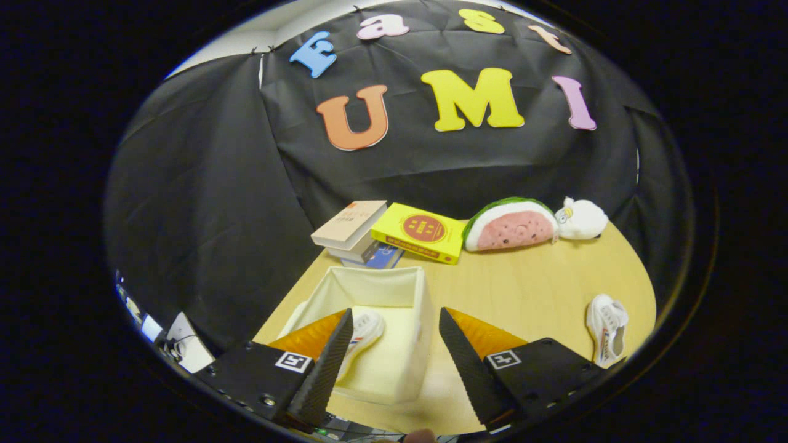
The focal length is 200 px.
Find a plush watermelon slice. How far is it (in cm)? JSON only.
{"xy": [510, 224], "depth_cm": 47.9}
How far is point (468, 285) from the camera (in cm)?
44.7
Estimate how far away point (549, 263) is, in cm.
41.7
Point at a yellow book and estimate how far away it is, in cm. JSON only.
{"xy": [420, 232], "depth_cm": 56.7}
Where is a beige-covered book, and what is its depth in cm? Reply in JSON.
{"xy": [349, 222], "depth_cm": 65.0}
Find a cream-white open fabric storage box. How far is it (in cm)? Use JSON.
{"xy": [394, 288], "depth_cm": 36.3}
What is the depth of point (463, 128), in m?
0.628
